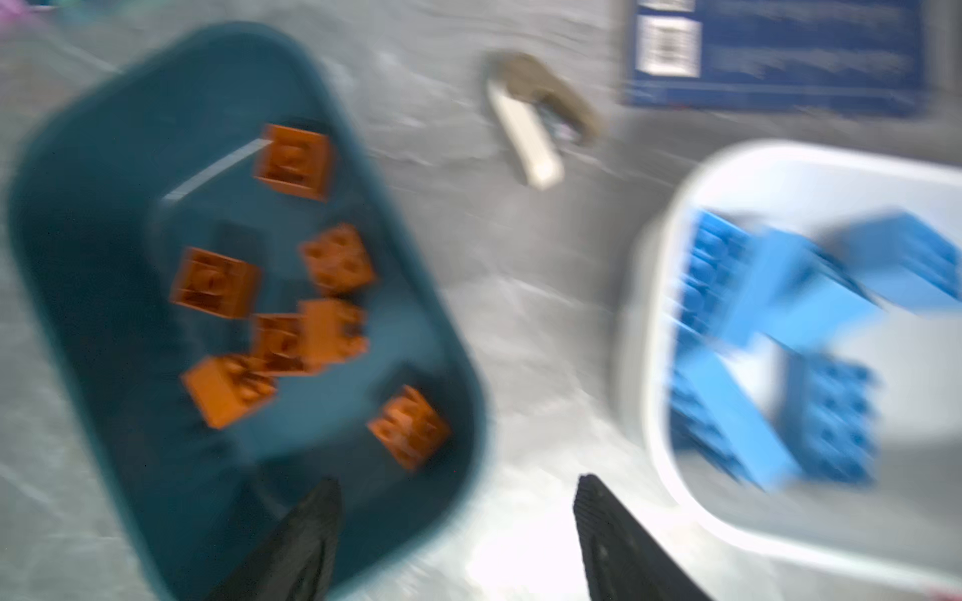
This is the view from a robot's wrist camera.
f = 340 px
If the camera panned right, would the orange-brown brick near (228,391)'s distance from the centre of the view grow? Answer: Yes
If the camera pans right, does the white tub near (829,178) leave the frame later or earlier than whatever is at the centre right now? Answer: Later
